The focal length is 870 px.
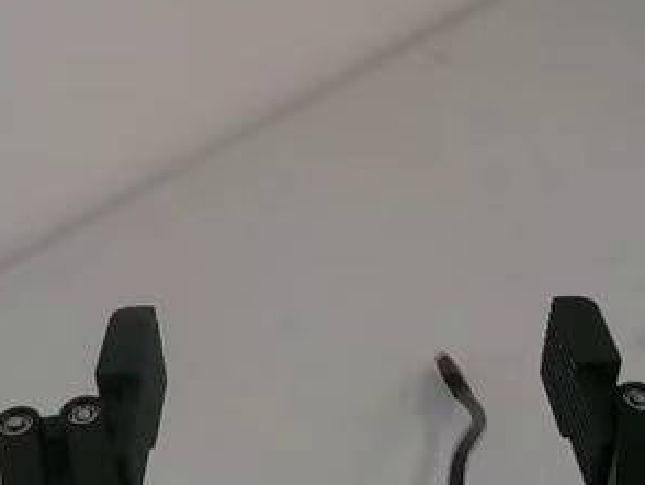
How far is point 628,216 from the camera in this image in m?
0.420

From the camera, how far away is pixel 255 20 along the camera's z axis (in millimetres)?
537

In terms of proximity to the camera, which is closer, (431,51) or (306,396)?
(306,396)

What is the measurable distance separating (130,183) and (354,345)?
8.28 inches

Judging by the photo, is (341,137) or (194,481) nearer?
(194,481)

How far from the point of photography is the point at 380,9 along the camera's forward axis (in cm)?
59.7

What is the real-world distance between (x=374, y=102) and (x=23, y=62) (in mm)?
219

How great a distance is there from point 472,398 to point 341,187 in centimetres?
18.0

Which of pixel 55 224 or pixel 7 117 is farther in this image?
pixel 55 224

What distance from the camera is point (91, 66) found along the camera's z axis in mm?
481

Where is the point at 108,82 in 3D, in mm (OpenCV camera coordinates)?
(-120, -89, 491)

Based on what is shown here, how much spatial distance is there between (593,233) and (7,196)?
1.022 ft

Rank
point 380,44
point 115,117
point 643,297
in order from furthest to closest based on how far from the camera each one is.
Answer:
1. point 380,44
2. point 115,117
3. point 643,297

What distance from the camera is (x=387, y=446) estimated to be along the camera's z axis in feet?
1.098

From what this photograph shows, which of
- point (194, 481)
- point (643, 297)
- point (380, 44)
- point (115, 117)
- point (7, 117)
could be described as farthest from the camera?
point (380, 44)

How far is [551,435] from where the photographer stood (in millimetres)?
323

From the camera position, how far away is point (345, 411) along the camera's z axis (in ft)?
1.158

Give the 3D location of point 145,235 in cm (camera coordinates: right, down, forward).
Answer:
(-10.0, -0.3, 49.2)

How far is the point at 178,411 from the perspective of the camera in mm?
372

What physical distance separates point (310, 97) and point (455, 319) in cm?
25.1

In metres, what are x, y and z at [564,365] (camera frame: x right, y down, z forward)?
(0.045, 0.023, 0.160)

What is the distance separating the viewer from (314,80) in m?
0.585

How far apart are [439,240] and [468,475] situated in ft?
0.484
